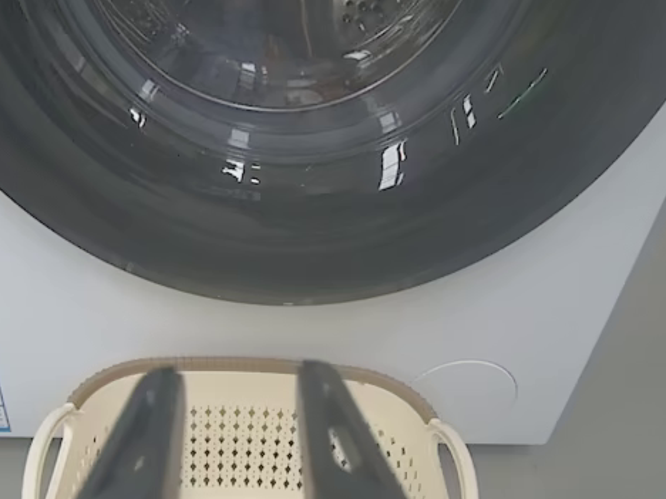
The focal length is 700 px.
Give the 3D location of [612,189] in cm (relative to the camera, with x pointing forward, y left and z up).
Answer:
(50.2, -19.3, 4.1)

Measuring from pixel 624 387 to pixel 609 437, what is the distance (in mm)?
85

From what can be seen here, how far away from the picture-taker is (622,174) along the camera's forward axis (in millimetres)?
496

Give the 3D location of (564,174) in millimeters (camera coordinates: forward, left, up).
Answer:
(438, -140, 45)

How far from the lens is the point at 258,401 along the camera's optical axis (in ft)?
1.792

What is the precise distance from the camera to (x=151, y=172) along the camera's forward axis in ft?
1.409

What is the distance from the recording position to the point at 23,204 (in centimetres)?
41.5

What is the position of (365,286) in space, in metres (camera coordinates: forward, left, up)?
(0.468, -0.021, -0.025)

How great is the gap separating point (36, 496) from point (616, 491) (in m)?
0.502

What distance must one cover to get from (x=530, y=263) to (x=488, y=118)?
0.467 feet

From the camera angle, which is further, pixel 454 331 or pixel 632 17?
pixel 454 331

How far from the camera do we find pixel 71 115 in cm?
40.5

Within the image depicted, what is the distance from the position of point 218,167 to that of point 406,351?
0.741 ft

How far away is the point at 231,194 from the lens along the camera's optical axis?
0.441m

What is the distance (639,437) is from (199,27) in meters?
0.573

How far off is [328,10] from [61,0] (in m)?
0.160

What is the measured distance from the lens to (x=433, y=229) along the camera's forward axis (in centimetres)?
45.0

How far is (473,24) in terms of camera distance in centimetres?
43.5

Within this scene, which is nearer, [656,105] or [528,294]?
[656,105]

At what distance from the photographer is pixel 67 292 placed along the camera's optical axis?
1.612ft
